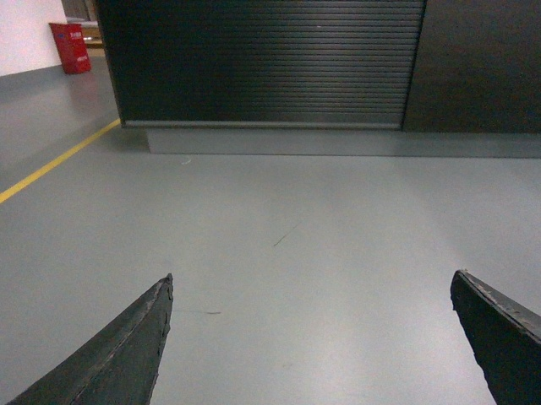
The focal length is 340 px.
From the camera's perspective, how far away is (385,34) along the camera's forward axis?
1407 mm

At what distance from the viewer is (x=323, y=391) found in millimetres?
685

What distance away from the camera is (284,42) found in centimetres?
145.1

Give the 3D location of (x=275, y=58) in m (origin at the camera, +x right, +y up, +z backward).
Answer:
(-0.010, 0.663, -1.485)

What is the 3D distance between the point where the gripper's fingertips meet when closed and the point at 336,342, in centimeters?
75.0

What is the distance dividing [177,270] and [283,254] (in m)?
0.324

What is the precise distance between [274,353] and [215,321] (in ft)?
0.587

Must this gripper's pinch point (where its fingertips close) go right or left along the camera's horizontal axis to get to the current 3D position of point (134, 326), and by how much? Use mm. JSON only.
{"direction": "left", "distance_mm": 42}

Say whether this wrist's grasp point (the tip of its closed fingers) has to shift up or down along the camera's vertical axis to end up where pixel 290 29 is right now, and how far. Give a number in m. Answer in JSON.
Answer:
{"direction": "up", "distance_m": 0.784}

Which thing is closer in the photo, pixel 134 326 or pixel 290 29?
pixel 134 326

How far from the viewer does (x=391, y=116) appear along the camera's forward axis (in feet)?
5.201

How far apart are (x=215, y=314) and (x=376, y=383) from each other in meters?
0.409

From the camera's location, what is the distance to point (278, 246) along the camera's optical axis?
3.593 feet

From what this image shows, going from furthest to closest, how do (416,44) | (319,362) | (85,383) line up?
(416,44) → (319,362) → (85,383)

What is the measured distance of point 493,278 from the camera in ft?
3.110

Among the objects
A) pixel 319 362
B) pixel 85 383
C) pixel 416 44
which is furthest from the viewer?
pixel 416 44

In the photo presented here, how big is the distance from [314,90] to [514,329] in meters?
1.582

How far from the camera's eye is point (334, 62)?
1.477 metres

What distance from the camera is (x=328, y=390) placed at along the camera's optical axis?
687 millimetres

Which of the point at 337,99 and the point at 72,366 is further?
the point at 337,99

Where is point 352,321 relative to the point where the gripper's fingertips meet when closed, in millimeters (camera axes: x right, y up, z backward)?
(176, -254, -729)

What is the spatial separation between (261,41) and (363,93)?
0.506 metres

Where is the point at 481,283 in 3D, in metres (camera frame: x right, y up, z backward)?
(0.055, -0.020, -0.091)

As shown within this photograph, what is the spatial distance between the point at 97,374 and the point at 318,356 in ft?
2.493

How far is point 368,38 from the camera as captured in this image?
4.655 feet

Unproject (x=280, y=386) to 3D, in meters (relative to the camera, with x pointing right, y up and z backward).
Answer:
(0.006, -0.365, -0.697)

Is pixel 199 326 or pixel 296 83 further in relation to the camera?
pixel 296 83
